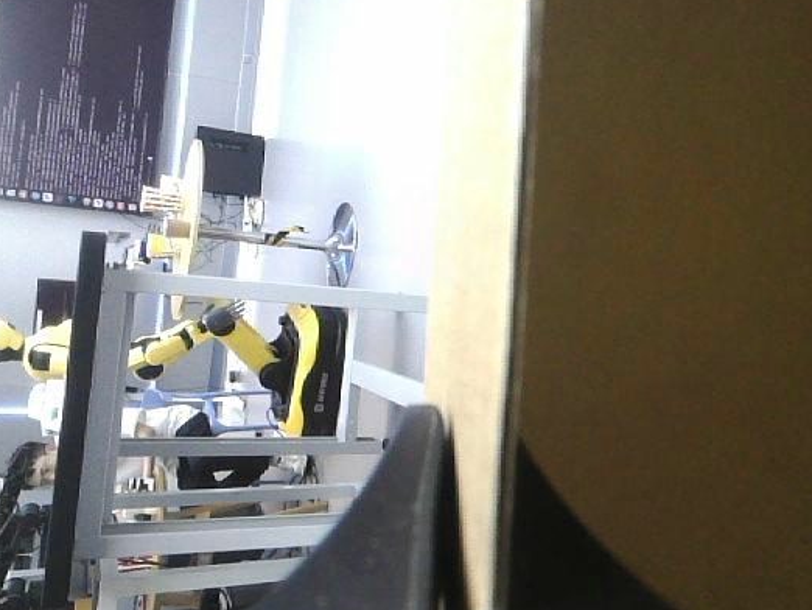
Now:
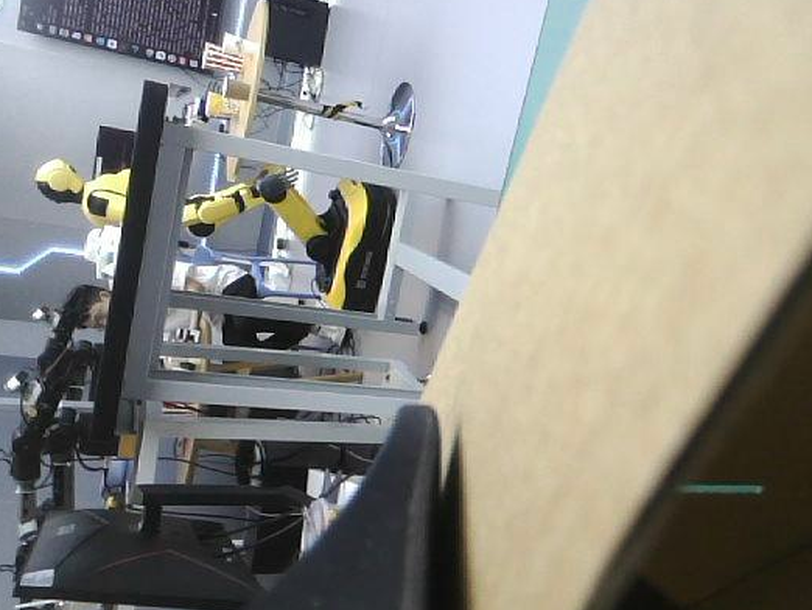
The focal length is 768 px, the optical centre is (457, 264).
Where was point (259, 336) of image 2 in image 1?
[216, 476]
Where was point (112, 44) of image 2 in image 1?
[48, 197]
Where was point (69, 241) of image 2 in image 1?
[10, 401]
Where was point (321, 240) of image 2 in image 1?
[274, 368]
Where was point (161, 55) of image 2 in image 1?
[98, 202]
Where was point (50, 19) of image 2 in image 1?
out of view
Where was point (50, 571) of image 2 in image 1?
out of view
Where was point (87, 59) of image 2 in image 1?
[23, 215]
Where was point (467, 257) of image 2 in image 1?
[422, 367]
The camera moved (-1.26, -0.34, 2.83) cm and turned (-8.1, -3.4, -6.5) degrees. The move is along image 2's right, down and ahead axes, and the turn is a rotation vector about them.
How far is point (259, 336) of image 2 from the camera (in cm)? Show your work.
Same point in image 1: (216, 476)
Lens distortion: small
Without the rotation = (216, 476) rotated by (8.1, 3.4, 6.5) degrees = (255, 336)
Parallax in x = 255 - 259 = -4 px, too small to triangulate
Depth by eye ≈ 326.5 cm
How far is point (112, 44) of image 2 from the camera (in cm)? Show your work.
Same point in image 1: (48, 197)
Lens distortion: small
Without the rotation = (48, 197) rotated by (8.1, 3.4, 6.5) degrees = (111, 46)
Parallax in y = 46 - 44 = 2 px, too small to triangulate
Depth by eye ≈ 442.5 cm
